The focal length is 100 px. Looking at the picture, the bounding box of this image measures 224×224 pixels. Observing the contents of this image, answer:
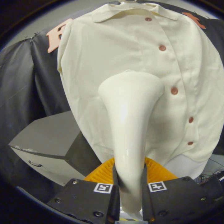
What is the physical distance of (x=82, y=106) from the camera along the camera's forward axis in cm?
20.8

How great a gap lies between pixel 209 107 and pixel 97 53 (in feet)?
0.944

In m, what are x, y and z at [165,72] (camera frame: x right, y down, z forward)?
(0.093, -0.085, 0.155)

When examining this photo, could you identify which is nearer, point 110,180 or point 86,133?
point 110,180

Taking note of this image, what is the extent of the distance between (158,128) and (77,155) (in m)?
0.198

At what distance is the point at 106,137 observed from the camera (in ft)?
0.703

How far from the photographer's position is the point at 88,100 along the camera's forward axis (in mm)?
201

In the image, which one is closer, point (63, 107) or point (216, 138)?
point (216, 138)

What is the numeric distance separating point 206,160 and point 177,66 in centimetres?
35.3

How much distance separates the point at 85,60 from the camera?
17.3cm

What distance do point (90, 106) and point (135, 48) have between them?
0.156 metres

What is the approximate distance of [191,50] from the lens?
121 mm

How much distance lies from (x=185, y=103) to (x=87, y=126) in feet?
0.701

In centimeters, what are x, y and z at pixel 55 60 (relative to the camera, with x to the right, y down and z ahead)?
(-42.8, -41.9, 55.3)

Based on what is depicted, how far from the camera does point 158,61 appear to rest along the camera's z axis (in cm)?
15.0

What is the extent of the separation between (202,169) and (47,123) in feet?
2.401

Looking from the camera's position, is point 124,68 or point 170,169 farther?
point 170,169

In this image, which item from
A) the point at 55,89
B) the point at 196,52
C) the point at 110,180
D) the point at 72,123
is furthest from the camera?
the point at 55,89

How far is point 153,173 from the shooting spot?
0.269ft

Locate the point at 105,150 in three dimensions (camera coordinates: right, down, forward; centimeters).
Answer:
(-1.9, 10.3, 22.4)

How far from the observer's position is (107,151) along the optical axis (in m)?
0.224

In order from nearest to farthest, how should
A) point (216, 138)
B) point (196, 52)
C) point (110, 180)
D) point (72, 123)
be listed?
1. point (110, 180)
2. point (196, 52)
3. point (216, 138)
4. point (72, 123)

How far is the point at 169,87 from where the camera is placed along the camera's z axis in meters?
0.163
